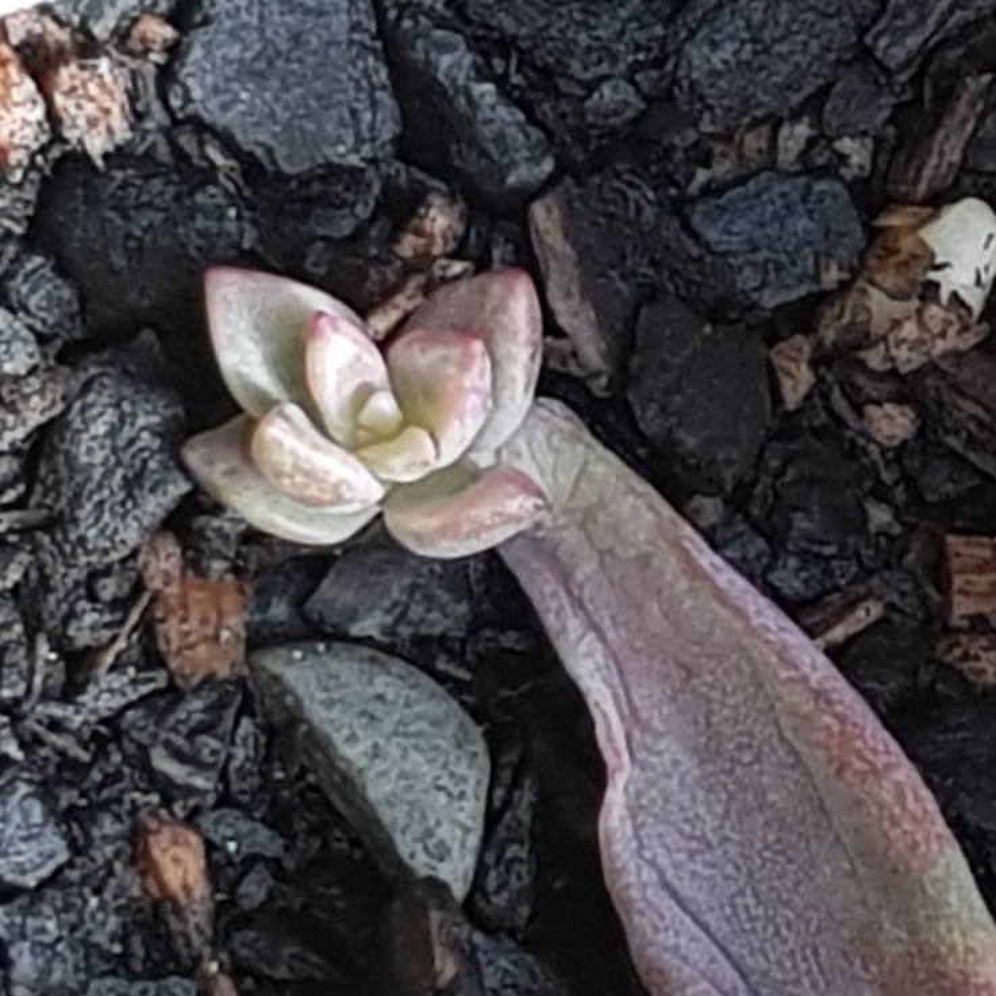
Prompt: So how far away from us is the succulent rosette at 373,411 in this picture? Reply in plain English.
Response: About 147 millimeters from the camera.

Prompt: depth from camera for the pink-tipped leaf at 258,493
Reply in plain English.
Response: Close to 146 millimeters.

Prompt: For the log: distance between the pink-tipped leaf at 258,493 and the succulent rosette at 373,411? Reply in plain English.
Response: The distance is about 6 millimeters.

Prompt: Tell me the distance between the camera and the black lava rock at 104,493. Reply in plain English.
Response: I'd estimate 150 millimeters.

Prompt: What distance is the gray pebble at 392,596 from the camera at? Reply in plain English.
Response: 154 millimeters.

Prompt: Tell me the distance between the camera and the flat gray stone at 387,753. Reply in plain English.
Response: Looks like 151 millimeters.

